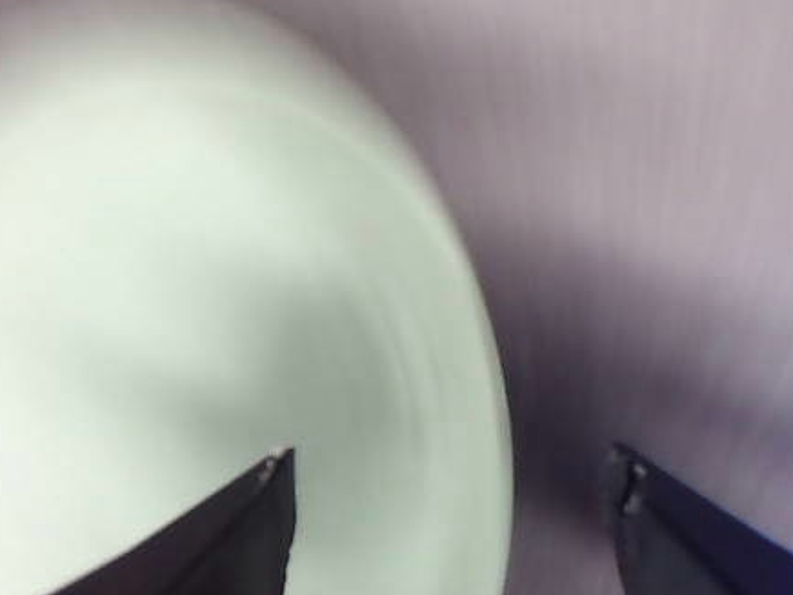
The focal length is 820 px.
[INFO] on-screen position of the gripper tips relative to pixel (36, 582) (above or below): above
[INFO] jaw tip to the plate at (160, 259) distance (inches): 4.8
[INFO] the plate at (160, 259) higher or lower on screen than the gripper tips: higher
